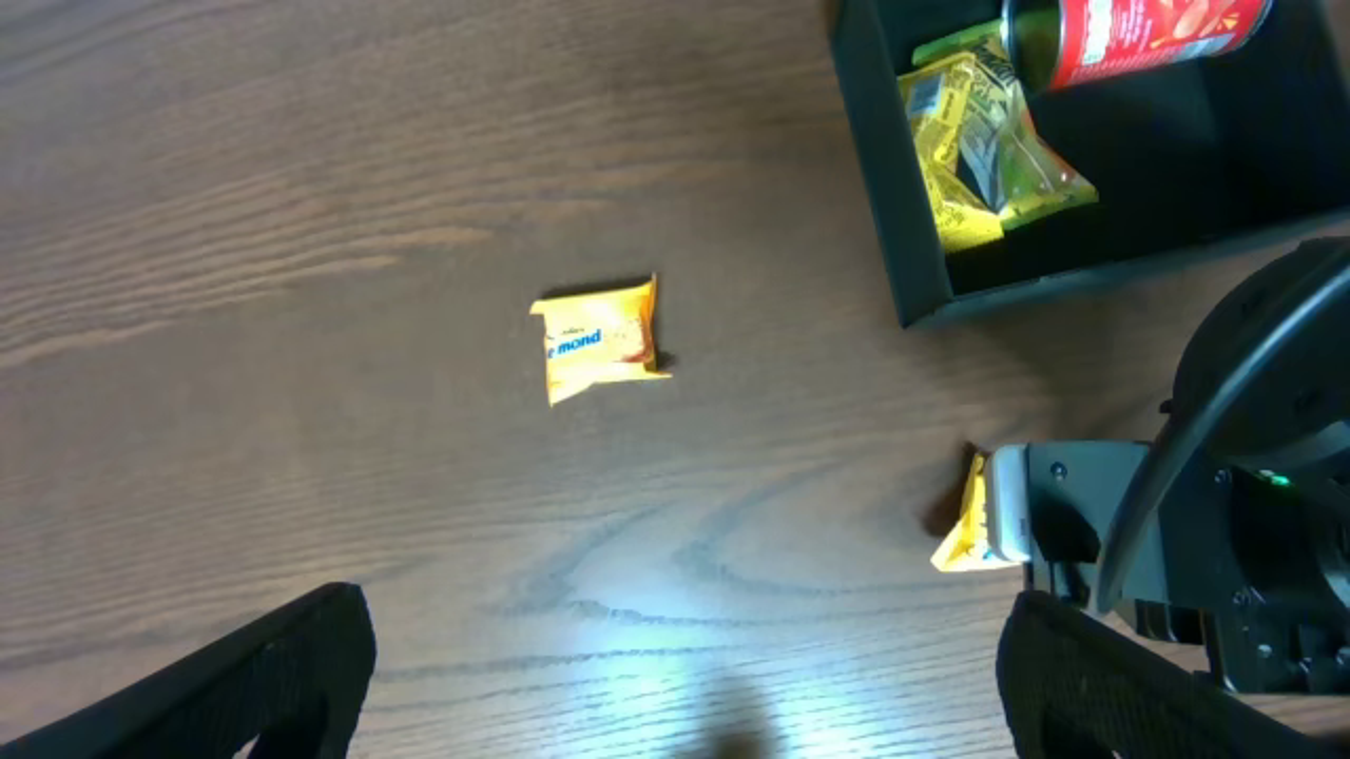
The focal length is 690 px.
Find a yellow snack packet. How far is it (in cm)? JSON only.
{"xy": [598, 323], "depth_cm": 38.2}
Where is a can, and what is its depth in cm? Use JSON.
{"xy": [1076, 41], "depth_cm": 33.2}
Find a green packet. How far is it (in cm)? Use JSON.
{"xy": [1028, 182], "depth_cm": 35.7}
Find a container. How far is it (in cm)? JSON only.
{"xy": [1207, 144], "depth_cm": 38.0}
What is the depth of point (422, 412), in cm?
41.5
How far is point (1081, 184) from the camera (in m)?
0.360
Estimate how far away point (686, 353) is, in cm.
40.2
